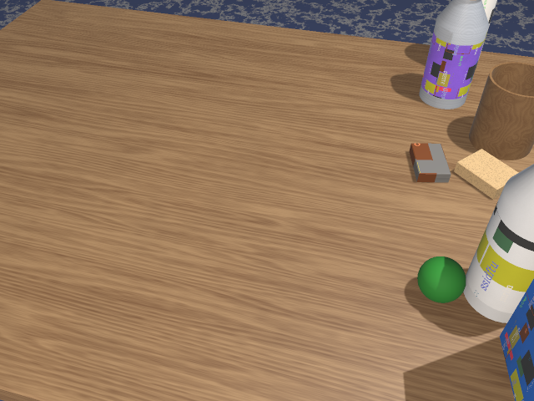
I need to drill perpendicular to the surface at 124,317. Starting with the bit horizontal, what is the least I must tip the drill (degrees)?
90
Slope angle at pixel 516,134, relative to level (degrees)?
90
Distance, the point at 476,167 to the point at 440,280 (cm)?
18.2
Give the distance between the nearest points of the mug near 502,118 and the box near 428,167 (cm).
4.4
